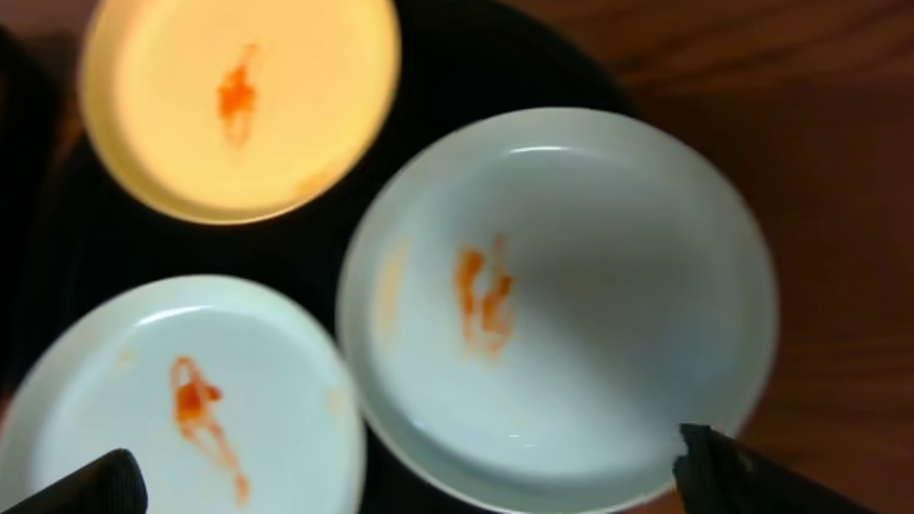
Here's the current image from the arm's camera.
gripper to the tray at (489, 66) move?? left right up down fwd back 4.9 centimeters to the right, 5.6 centimeters up and 24.8 centimeters forward from the fingertips.
